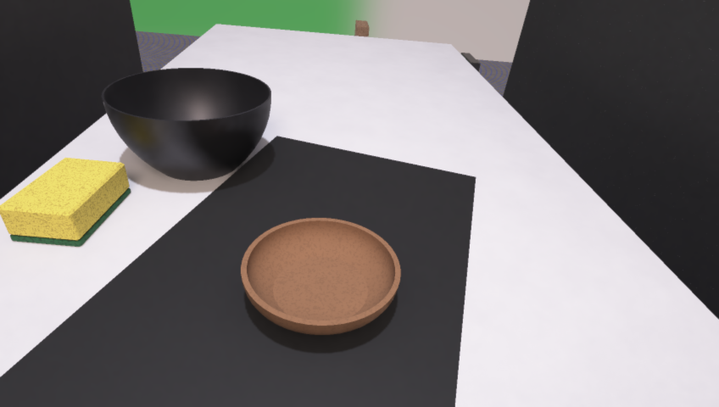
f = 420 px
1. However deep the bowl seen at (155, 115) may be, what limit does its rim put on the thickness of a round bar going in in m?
0.159
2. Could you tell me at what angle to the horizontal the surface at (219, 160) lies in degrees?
62
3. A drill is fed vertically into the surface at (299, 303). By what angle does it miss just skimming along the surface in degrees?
90
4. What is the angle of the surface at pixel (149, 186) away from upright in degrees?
90
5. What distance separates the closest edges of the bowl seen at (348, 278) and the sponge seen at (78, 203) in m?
0.143
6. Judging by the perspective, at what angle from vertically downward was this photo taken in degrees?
57
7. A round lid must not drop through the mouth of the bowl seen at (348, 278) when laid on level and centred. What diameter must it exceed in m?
0.108
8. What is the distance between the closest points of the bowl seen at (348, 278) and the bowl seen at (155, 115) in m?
0.113
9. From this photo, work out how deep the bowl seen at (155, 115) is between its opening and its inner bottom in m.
0.075
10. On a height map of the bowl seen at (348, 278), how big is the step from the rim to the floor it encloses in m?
0.024
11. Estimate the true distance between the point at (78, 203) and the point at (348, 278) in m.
0.225
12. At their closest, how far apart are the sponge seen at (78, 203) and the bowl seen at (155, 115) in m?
0.016
